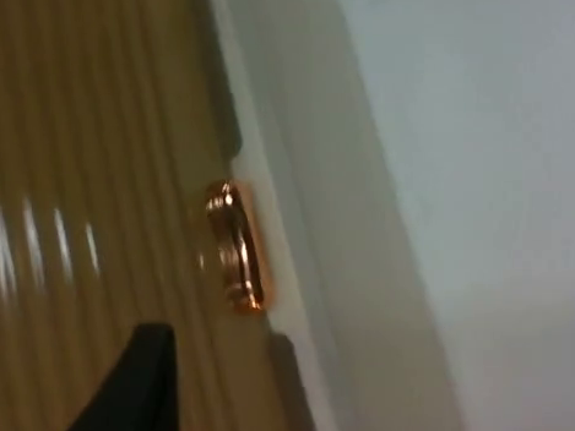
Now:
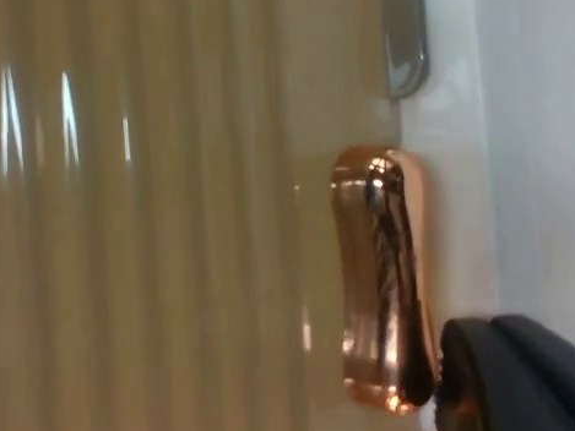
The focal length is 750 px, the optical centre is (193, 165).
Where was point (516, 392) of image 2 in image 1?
on the gripper
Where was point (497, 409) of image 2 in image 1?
on the gripper
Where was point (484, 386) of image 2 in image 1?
on the gripper
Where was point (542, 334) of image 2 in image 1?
on the gripper
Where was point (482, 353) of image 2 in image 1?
on the gripper
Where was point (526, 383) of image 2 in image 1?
on the gripper
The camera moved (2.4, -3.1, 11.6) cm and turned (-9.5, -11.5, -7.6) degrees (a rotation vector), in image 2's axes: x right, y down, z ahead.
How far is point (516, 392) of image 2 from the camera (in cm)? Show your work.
In image 1: it moves with the camera, so can't triangulate
Depth ≈ 9.1 cm
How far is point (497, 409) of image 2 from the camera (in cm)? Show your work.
In image 1: it moves with the camera, so can't triangulate
Depth ≈ 8.8 cm
